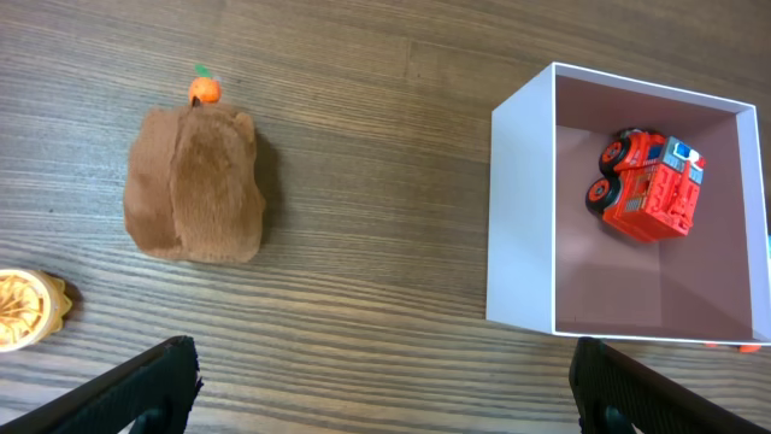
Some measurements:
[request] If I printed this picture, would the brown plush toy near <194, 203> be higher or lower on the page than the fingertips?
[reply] Higher.
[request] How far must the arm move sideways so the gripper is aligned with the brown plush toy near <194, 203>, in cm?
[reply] 11 centimetres left.
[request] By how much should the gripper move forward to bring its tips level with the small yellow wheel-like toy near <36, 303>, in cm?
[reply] 13 centimetres.
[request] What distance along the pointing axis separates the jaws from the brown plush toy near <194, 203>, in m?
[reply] 0.13 metres.
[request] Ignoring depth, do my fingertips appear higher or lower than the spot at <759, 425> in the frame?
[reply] Higher.
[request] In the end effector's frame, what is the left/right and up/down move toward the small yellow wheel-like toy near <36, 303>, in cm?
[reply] 22 centimetres left and 9 centimetres down.
